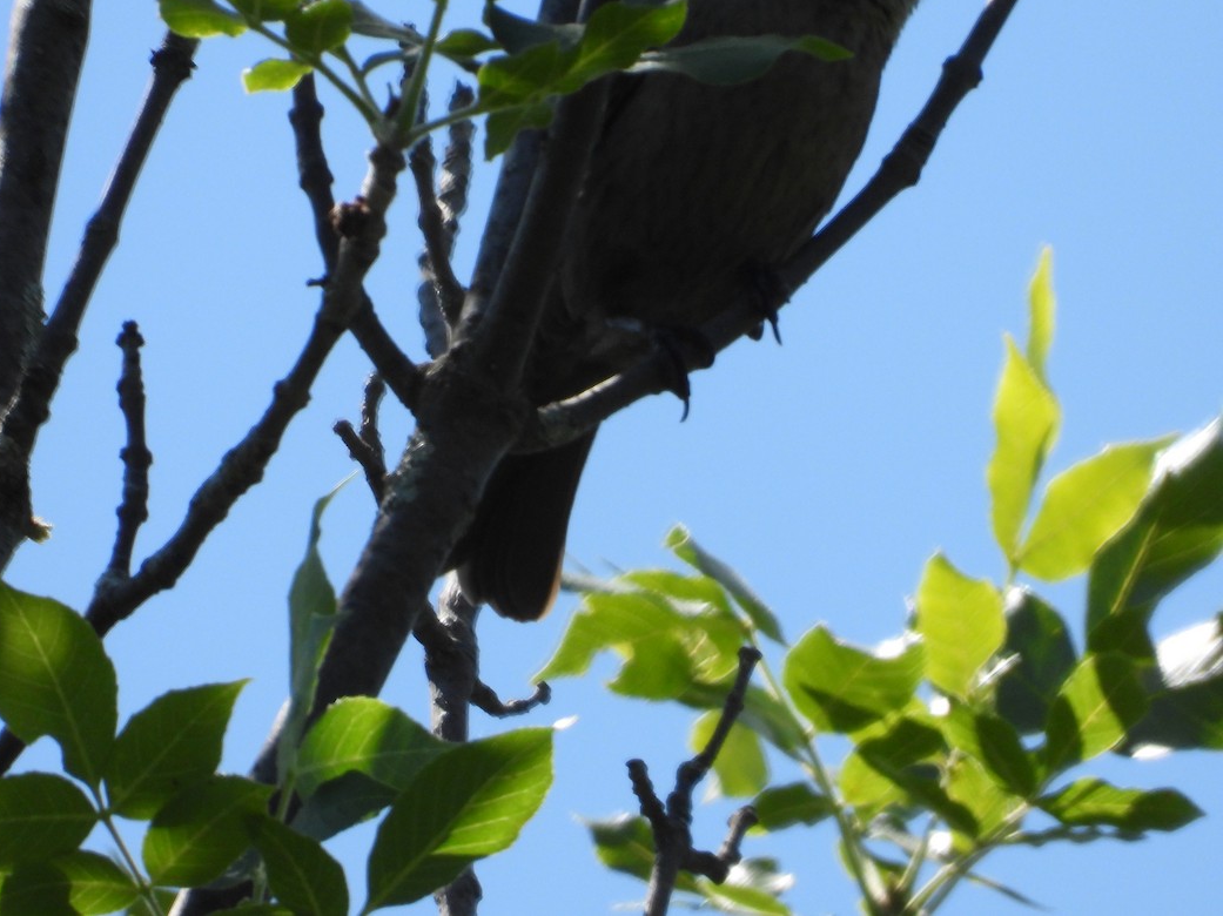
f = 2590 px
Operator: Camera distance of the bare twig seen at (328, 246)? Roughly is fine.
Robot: 22 inches
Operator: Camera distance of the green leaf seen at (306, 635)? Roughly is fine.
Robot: 18 inches
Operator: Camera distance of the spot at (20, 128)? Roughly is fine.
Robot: 27 inches
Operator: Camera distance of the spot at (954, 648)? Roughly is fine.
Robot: 20 inches
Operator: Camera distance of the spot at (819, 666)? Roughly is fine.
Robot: 20 inches
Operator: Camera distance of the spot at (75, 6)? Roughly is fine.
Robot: 27 inches
